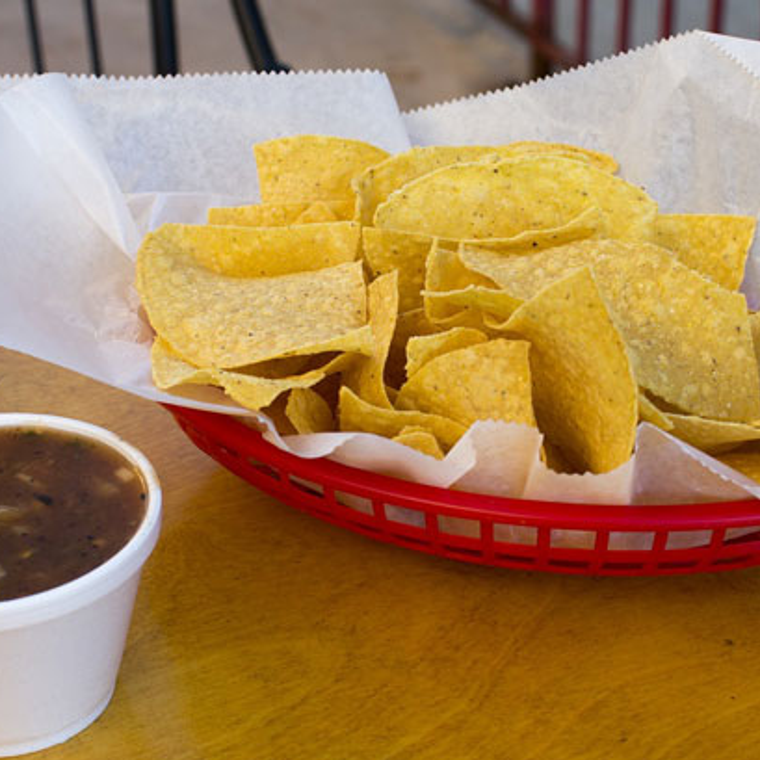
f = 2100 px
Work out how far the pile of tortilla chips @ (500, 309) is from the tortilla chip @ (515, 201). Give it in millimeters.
About 76 millimeters, straight-line.

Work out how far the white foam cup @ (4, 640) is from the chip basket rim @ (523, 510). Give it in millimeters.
About 156 millimeters, straight-line.

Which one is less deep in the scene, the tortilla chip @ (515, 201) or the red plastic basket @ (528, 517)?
Closer: the red plastic basket

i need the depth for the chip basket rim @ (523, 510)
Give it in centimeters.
Approximately 61.2 centimeters.

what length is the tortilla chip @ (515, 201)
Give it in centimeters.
Estimated 9.4 centimeters.

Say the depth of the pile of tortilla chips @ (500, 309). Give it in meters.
Around 0.659 meters.

